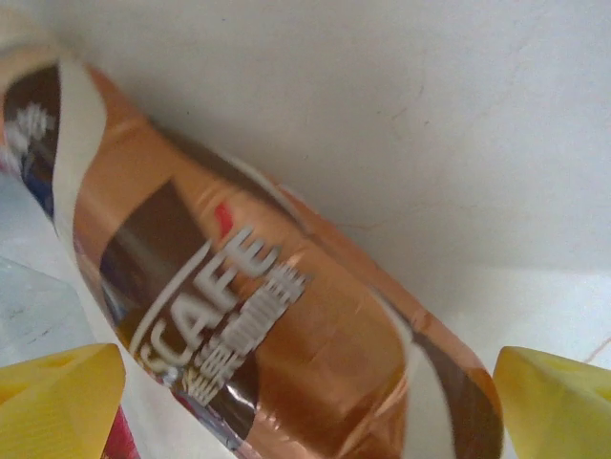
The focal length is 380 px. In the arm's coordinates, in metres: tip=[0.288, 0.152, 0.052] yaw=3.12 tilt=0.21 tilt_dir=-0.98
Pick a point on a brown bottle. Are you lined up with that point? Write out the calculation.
Brown bottle: at (258, 315)
Going straight down, the gripper lands at: (309, 363)
Offset right in the picture ≈ -0.008 m
Offset up in the picture ≈ 0.022 m
Picture right, in the arm's axes = (cos(yaw), sin(yaw)) = (cos(3.12), sin(3.12)) = (-1.000, 0.022)
Picture up, in the arm's axes = (-sin(yaw), cos(yaw)) = (-0.022, -1.000)
Move = offset right × picture right + offset up × picture up = -0.008 × (-1.000, 0.022) + 0.022 × (-0.022, -1.000) = (0.008, -0.022) m
Goal = tip + move = (0.288, 0.152) + (0.008, -0.022) = (0.296, 0.130) m
Distance to move = √(0.008² + (-0.022)²) = 0.023 m
Lined up (within 0.02 m)? 0.023 ≥ 0.02, so no
